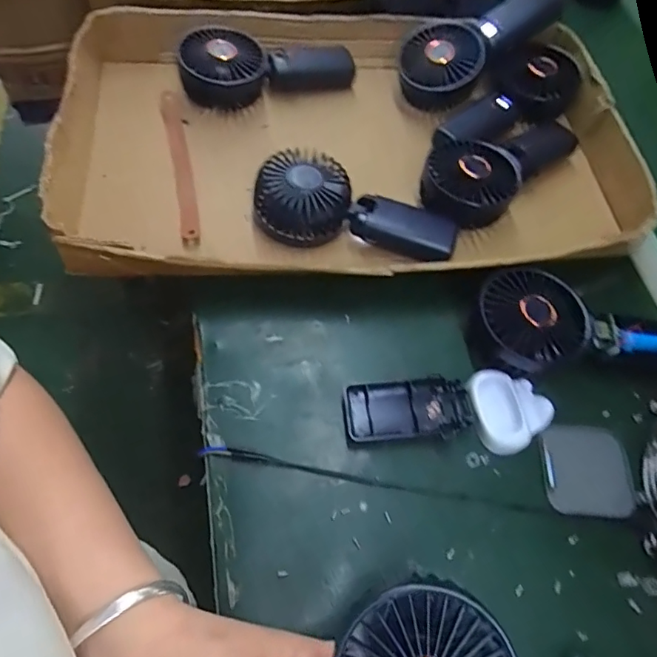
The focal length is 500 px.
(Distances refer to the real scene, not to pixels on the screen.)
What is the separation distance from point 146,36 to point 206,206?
0.205 metres

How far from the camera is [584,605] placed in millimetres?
328

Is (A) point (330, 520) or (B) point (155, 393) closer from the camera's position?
(A) point (330, 520)

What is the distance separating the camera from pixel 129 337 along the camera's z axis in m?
1.161

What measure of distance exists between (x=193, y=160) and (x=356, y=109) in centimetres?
18.9

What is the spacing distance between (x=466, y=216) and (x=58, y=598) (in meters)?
0.403

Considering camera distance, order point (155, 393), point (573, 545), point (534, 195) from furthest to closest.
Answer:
1. point (155, 393)
2. point (534, 195)
3. point (573, 545)

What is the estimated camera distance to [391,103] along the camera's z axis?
21.95 inches

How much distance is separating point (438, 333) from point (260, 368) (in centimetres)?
16.5

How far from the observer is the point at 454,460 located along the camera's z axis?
37.1 centimetres

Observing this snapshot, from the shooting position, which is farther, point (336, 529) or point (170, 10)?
point (170, 10)

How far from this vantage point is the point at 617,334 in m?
0.405

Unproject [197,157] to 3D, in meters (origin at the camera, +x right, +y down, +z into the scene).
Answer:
(-0.131, -0.171, 0.501)

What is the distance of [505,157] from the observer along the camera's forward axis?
0.471m

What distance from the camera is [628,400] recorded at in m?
0.403

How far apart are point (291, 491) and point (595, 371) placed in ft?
0.865

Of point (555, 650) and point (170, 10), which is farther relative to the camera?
point (170, 10)

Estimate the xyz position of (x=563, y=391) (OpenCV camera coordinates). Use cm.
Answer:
(18.8, 5.1, 39.9)

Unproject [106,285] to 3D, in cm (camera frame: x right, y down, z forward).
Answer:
(-54.2, -10.3, 122.1)

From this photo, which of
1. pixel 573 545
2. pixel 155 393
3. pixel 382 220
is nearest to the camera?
pixel 573 545

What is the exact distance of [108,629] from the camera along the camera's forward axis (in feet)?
0.808

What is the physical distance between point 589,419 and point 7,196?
1460mm

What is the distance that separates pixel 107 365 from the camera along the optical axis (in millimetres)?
1130
